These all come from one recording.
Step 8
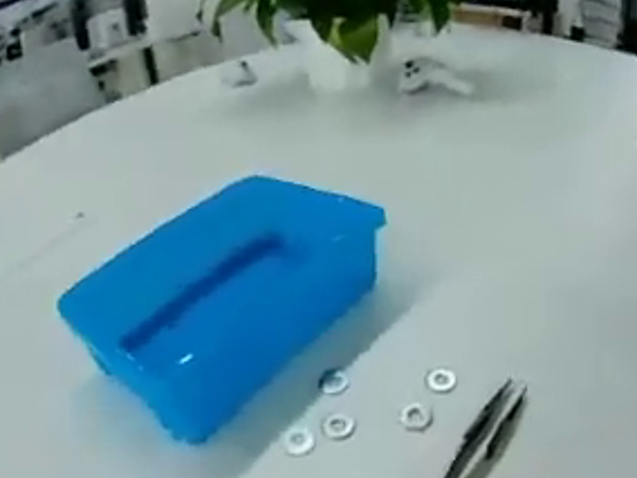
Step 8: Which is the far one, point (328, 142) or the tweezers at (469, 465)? point (328, 142)
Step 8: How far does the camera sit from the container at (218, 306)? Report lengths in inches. 11.7 inches
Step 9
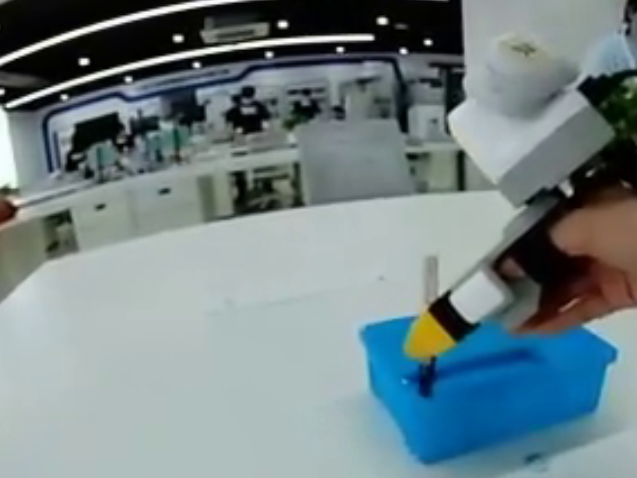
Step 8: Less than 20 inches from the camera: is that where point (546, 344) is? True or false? true
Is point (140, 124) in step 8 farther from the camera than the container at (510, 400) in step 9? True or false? true
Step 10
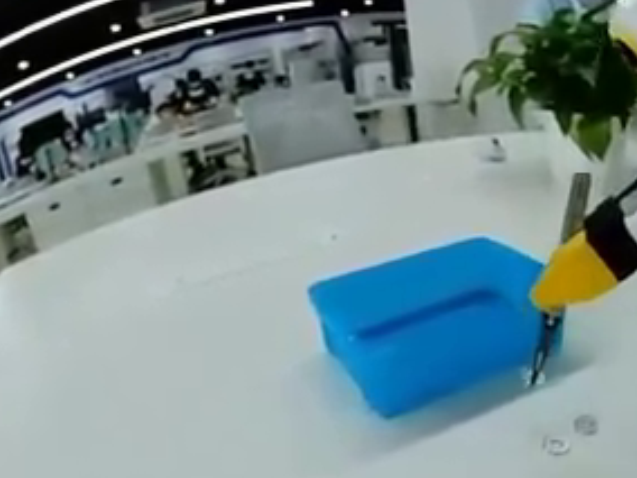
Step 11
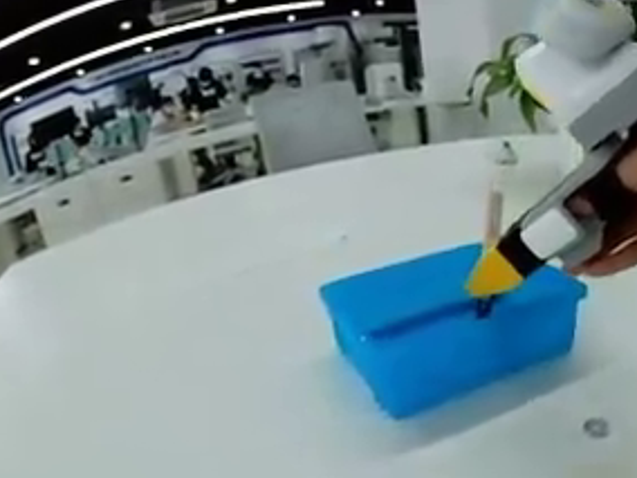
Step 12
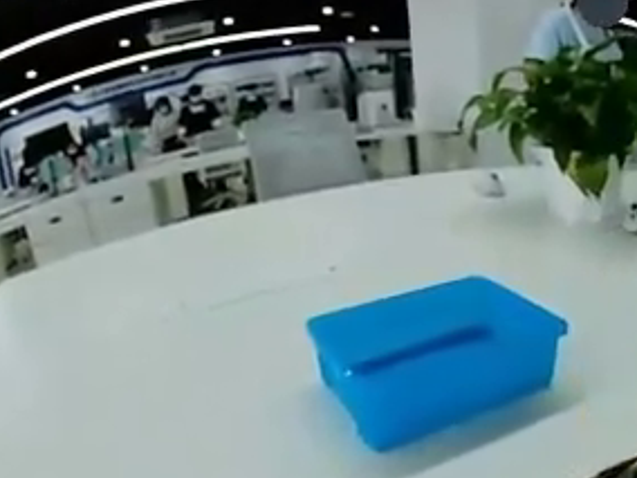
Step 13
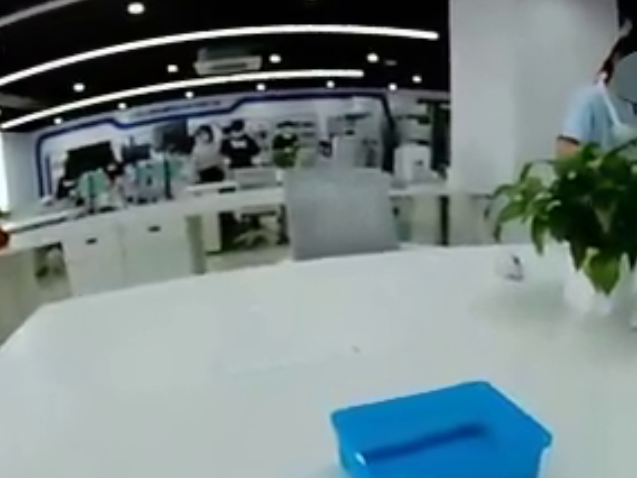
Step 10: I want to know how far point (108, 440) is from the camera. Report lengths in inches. 12.2 inches
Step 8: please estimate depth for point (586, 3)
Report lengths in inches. 192.1 inches
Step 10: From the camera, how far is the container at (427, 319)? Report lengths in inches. 14.6 inches
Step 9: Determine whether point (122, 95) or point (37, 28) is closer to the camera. point (37, 28)
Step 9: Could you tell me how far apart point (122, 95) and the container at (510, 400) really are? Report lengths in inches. 251.9 inches
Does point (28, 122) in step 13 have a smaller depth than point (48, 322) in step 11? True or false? false
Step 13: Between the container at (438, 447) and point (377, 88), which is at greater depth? point (377, 88)
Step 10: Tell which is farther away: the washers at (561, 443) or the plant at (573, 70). the plant
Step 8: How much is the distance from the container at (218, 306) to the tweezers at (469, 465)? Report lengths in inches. 7.2 inches
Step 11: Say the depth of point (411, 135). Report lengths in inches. 158.2 inches
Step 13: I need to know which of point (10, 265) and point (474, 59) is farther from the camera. point (474, 59)
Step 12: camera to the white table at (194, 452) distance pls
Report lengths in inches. 12.2 inches
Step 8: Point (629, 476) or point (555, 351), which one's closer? point (629, 476)
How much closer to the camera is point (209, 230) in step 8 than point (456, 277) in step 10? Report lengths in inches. 2.9 inches
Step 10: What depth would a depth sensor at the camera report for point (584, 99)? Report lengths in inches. 24.3 inches
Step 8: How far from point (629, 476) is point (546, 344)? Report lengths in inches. 3.7 inches
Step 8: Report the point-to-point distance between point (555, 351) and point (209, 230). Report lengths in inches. 9.2 inches
